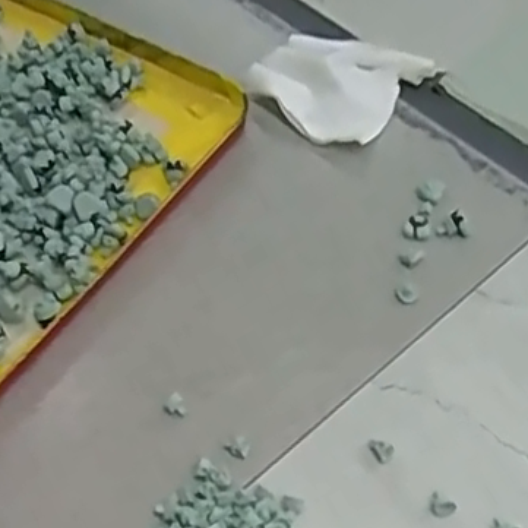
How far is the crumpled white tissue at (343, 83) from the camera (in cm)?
44.5
